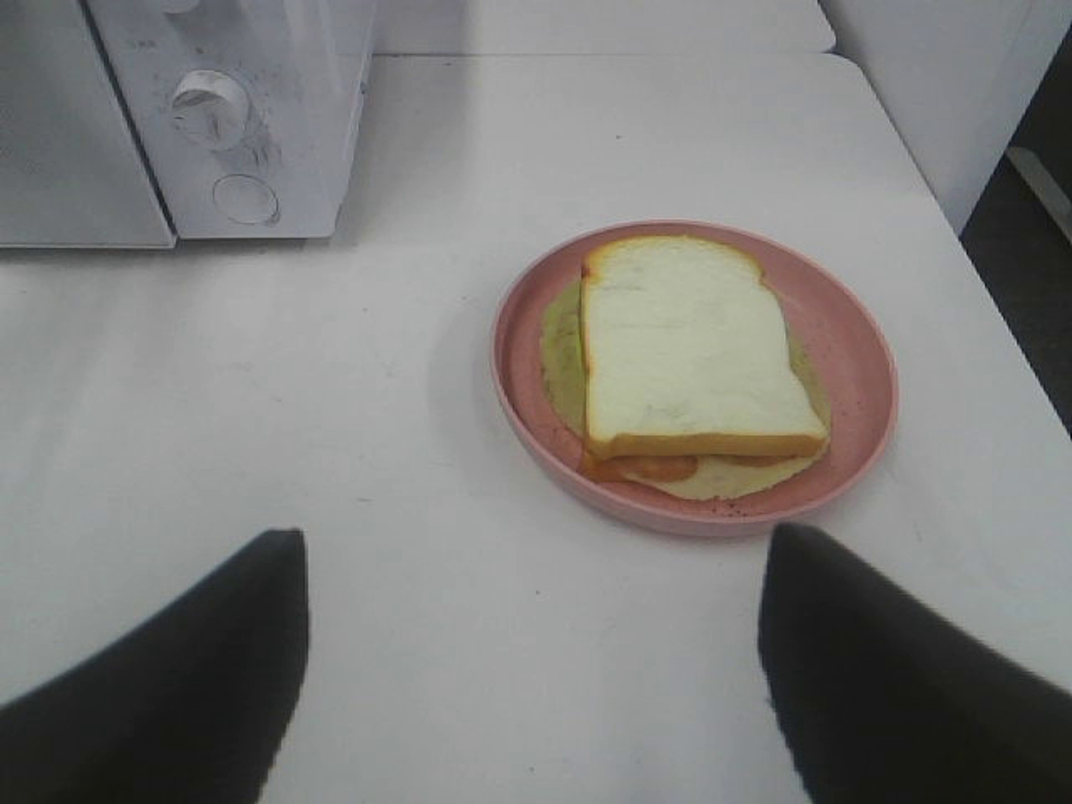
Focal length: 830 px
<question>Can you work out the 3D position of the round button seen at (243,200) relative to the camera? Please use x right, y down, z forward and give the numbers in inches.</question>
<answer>(-6.6, -3.9, 19.1)</answer>
